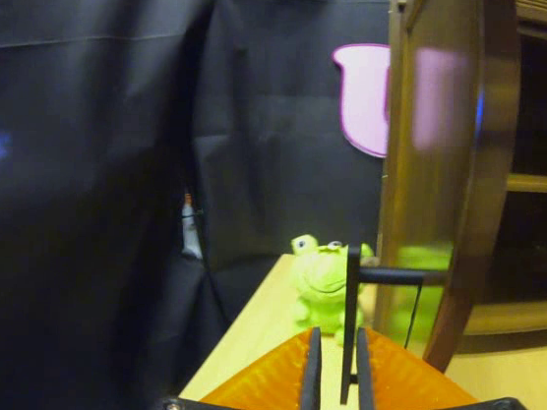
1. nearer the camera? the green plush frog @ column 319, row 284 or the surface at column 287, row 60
green plush frog @ column 319, row 284
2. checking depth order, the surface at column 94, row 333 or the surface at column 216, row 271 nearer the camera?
surface at column 94, row 333
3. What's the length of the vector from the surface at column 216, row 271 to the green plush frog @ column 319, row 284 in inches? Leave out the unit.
12.6
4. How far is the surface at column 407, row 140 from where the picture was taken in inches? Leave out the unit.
10.5
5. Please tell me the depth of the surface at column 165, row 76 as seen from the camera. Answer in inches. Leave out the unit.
18.1
